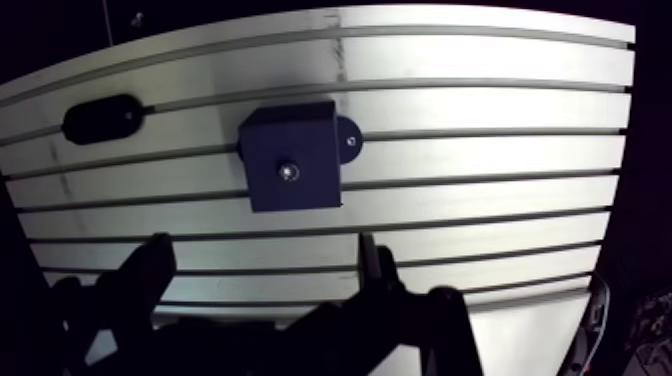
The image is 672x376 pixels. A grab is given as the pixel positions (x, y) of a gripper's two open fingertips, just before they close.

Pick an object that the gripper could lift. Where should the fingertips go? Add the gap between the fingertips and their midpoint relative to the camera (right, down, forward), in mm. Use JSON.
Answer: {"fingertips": [[97, 89], [108, 148]], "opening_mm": 66, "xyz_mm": [-245, -84, 350]}

